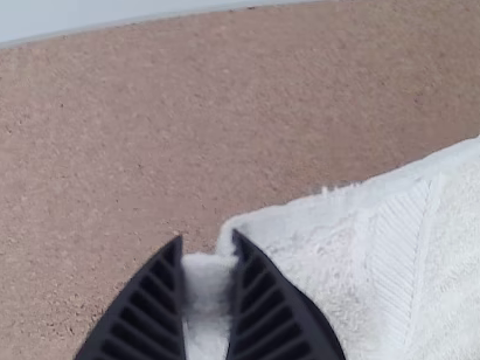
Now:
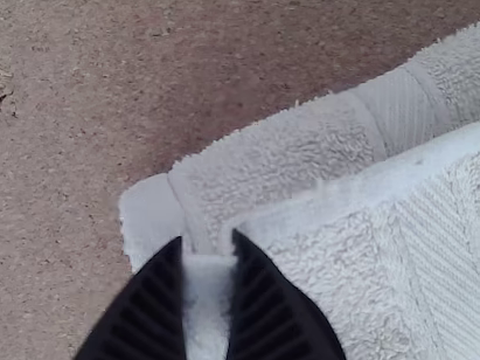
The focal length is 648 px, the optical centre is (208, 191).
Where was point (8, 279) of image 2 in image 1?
out of view
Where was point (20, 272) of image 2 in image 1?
out of view
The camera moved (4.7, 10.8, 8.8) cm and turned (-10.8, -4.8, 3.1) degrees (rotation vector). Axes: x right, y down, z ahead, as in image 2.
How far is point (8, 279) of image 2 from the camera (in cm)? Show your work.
Match in image 1: out of view, so can't triangulate
Depth: about 18.5 cm
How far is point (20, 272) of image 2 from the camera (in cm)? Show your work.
Match in image 1: out of view, so can't triangulate
Depth: about 18.5 cm
